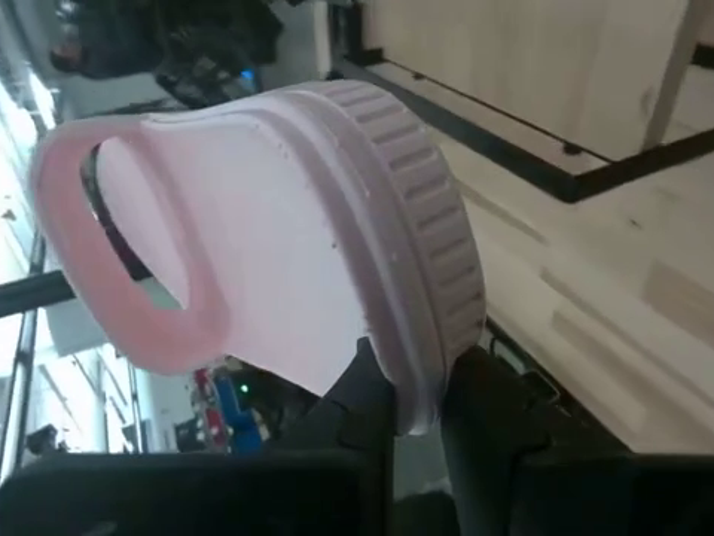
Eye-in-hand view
In the actual world, the pink slide near (264,237) is how far from the spot at (676,194)? -> 28.8 centimetres.
Looking at this photo, what's the depth of the spot at (647,137)? -> 16.7 centimetres.
Check: the pink slide near (264,237) nearer than 30 centimetres to camera? (Y/N) -> Y.
camera to the spot at (390,107) distance pls -> 9.6 centimetres.
